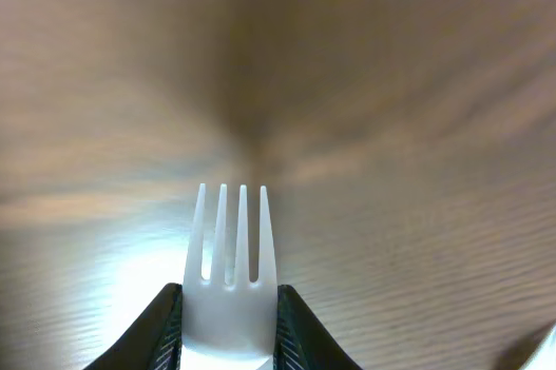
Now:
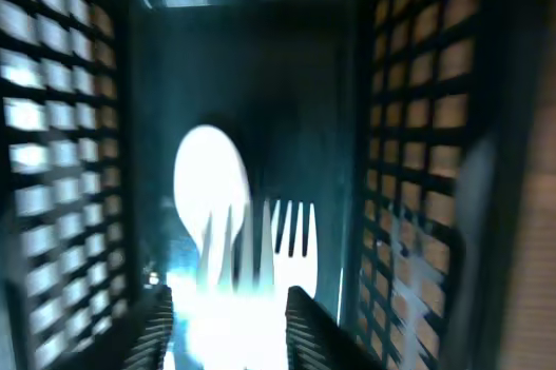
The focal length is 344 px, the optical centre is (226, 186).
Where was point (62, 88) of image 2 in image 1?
out of view
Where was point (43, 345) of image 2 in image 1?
out of view
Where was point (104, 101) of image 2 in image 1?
out of view
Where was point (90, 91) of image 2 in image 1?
out of view
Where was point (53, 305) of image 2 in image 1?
out of view
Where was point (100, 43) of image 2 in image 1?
out of view
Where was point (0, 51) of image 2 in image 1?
out of view
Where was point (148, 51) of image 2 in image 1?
out of view
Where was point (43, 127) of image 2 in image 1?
out of view
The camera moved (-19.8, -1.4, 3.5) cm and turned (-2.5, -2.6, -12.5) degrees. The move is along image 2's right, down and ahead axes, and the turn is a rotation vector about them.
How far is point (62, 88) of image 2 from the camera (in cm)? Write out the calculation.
In image 1: out of view, so can't triangulate
Depth ≈ 11.4 cm
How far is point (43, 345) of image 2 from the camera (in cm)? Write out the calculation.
In image 1: out of view, so can't triangulate
Depth ≈ 10.7 cm
